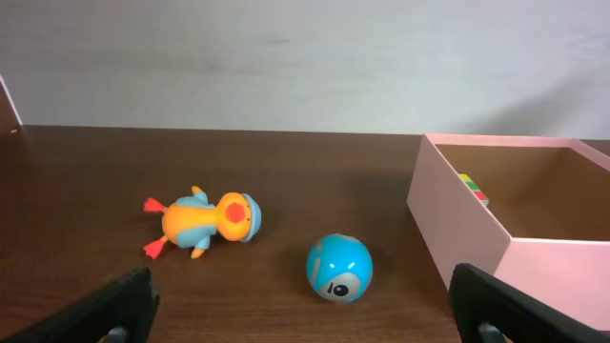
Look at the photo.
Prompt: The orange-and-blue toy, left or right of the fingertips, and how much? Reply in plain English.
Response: The lateral move that lines the hand up with the orange-and-blue toy is 4.5 inches left.

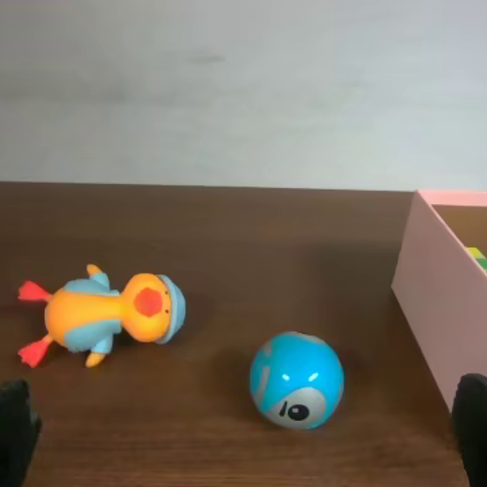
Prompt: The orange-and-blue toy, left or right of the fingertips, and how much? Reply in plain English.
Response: The lateral move that lines the hand up with the orange-and-blue toy is 4.5 inches left.

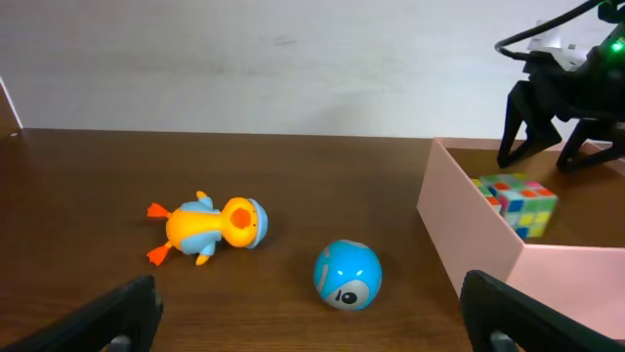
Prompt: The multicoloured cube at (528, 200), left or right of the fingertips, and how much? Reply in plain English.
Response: The lateral move that lines the hand up with the multicoloured cube at (528, 200) is 9.1 inches right.

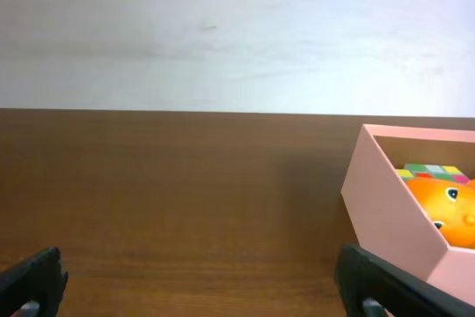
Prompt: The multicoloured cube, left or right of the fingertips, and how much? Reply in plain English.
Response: The lateral move that lines the hand up with the multicoloured cube is 10.8 inches right.

